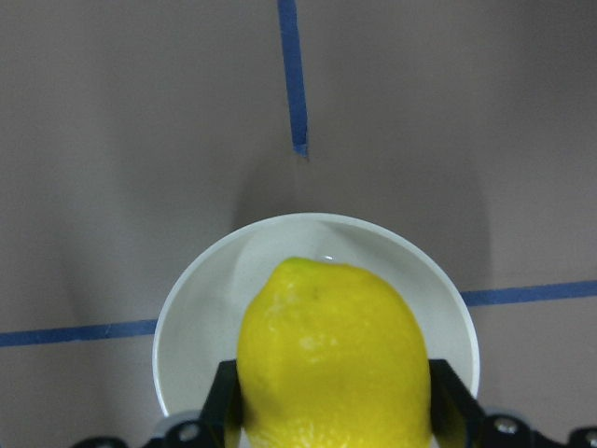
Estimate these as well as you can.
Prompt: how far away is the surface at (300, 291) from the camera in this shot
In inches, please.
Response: ~5.5 inches

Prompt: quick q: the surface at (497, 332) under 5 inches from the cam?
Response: no

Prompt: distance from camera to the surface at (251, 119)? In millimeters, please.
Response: ~249 millimeters

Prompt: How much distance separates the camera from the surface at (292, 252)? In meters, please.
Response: ~0.250 meters

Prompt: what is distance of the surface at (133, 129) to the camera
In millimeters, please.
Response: ~254 millimeters

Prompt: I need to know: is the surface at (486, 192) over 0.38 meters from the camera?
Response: no

